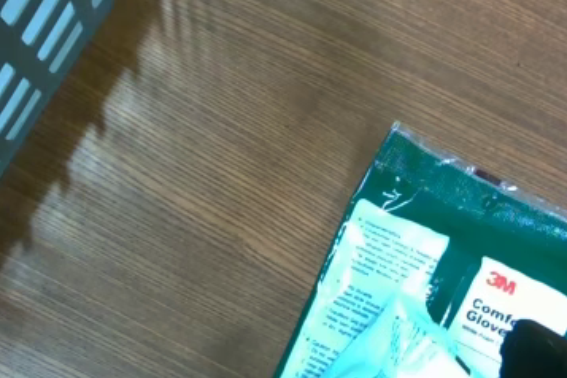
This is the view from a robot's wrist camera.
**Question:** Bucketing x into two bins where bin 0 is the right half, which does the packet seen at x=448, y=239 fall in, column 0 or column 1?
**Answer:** column 0

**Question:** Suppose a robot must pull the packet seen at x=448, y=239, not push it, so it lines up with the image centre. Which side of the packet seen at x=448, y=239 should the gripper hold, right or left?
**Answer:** left

